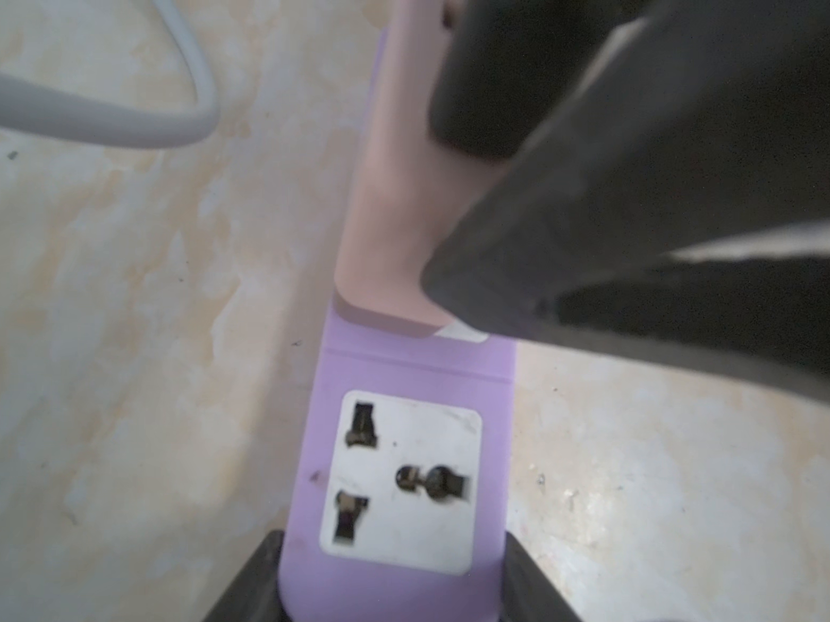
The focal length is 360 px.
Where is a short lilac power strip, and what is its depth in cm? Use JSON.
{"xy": [350, 591], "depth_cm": 6.8}
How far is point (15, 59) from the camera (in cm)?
12.5
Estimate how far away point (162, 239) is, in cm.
11.4
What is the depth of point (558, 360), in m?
0.11
